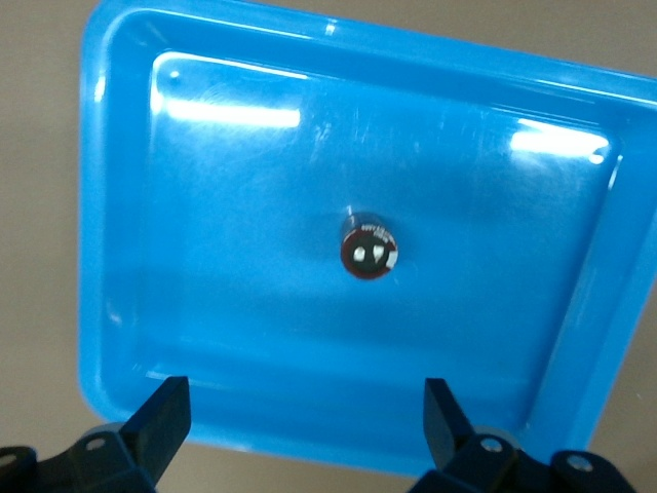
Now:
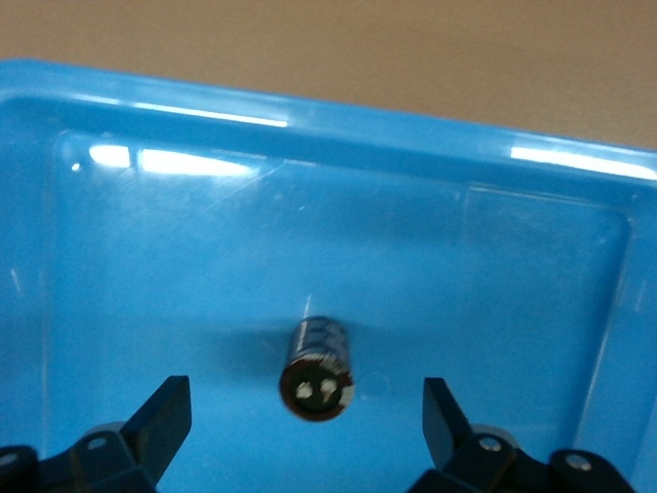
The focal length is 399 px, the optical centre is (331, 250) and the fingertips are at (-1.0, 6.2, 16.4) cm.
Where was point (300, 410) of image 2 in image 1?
[355, 271]
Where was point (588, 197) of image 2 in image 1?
[589, 119]
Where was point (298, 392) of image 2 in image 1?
[355, 256]
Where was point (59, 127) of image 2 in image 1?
[163, 45]
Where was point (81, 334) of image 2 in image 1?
[170, 222]
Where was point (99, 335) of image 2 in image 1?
[185, 223]
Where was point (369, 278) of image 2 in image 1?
[405, 183]
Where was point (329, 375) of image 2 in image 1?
[380, 242]
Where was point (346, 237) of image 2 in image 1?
[388, 147]
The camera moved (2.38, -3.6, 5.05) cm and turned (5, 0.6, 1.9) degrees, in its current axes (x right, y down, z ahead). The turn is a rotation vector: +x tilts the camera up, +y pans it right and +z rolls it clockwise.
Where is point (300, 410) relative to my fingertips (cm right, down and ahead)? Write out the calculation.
Match in image 1: (355, 271)
Lens distortion: small
With the camera's turn undone = (355, 271) rotated by (-5, -0.6, -1.9) degrees = (352, 305)
Disparity in y = 305 − 410 = -105 px
Pixels from centre = 305 − 250 = 55 px
Depth = (focal length × move down − pixels from centre × move ahead) ÷ disparity = (399 × (-3.6) − 55 × 5.05) ÷ (-105) = (-1436.4 − 277.75) ÷ (-105) = -1714.15 ÷ (-105) = 16.3 cm
Right of the camera = (x − centre x) × depth ÷ focal length = (300 − 331) × 16.3 ÷ 399 = -1.3 cm
Down from the camera = (y − centre y) × depth ÷ focal length = (410 − 250) × 16.3 ÷ 399 = 6.5 cm
From the fingertips = (right, down, depth) − fingertips = (-1.3, 6.5, 16.3) − (-1.0, 6.2, 16.4) = (-0.3, 0.3, -0.1) cm
Between the fingers? yes
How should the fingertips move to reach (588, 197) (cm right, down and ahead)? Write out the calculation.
Match in image 1: (589, 119)
Lens distortion: small
With the camera's turn undone = (589, 119) rotated by (-5, -0.6, -1.9) degrees = (573, 149)
Disparity in y = 149 − 197 = -48 px
Pixels from centre = 149 − 250 = -101 px
Depth = (focal length × move down − pixels from centre × move ahead) ÷ disparity = (399 × (-3.6) − (-101) × 5.05) ÷ (-48) = (-1436.4 − (-510.05)) ÷ (-48) = -926.35 ÷ (-48) = 19.3 cm
Right of the camera = (x − centre x) × depth ÷ focal length = (588 − 331) × 19.3 ÷ 399 = 12.4 cm
Down from the camera = (y − centre y) × depth ÷ focal length = (197 − 250) × 19.3 ÷ 399 = -2.6 cm
From the fingertips = (right, down, depth) − fingertips = (12.4, -2.6, 19.3) − (-1.0, 6.2, 16.4) = (13.4, -8.8, 2.9) cm
Between the fingers? no
